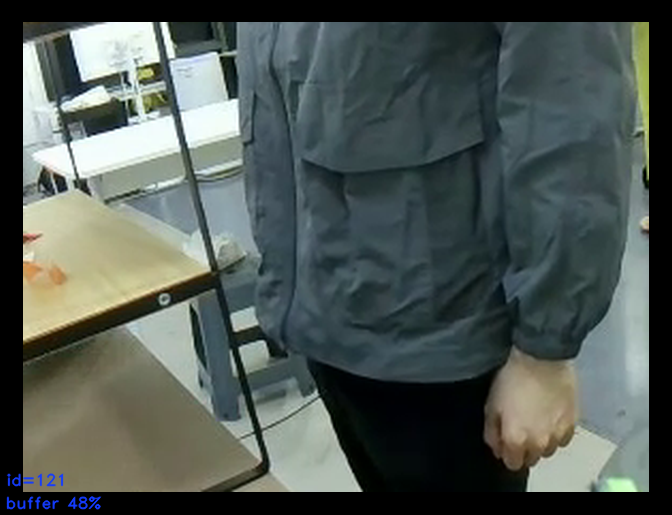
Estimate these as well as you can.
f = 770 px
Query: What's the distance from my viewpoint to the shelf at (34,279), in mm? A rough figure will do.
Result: 540 millimeters
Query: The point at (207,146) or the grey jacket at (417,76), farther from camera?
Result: the point at (207,146)
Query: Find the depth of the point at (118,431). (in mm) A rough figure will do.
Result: 641 millimeters
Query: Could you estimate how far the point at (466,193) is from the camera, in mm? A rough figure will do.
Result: 625 millimeters
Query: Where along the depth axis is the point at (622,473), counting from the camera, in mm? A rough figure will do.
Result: 1118 millimeters
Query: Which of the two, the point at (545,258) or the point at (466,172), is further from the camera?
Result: the point at (466,172)
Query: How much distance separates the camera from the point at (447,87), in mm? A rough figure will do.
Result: 604 millimeters
